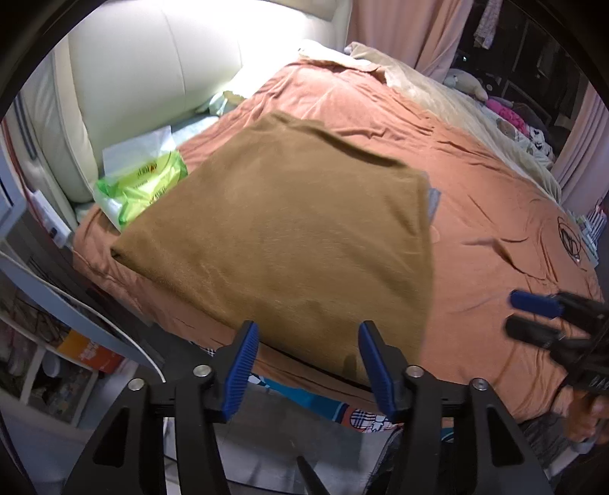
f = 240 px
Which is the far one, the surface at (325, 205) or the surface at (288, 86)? the surface at (288, 86)
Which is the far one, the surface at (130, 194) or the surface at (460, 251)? the surface at (460, 251)
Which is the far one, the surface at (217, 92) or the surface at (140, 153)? the surface at (217, 92)
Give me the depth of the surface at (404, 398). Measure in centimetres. 5.9cm
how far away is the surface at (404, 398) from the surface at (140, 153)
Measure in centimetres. 35.5cm
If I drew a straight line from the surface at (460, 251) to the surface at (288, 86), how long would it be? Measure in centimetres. 51.0cm
